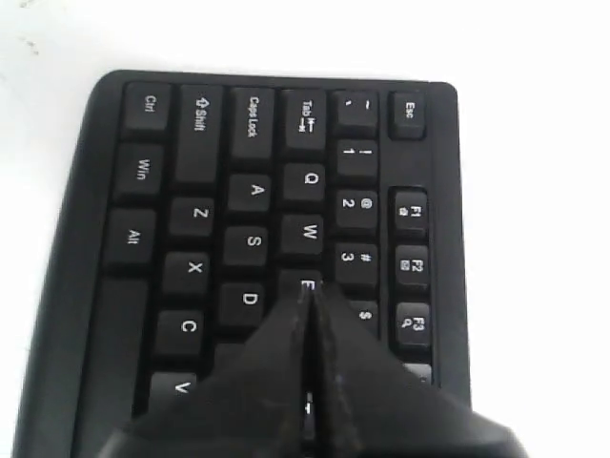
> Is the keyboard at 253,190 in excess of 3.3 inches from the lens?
yep
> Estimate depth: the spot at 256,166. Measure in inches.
6.4 inches
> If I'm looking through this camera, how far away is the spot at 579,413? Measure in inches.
6.5 inches
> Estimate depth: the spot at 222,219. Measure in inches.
6.2 inches
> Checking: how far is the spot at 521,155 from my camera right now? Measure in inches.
7.3 inches
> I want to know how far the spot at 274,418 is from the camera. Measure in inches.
2.3 inches
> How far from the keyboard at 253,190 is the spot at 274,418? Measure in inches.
4.2 inches
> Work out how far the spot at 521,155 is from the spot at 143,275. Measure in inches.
5.8 inches
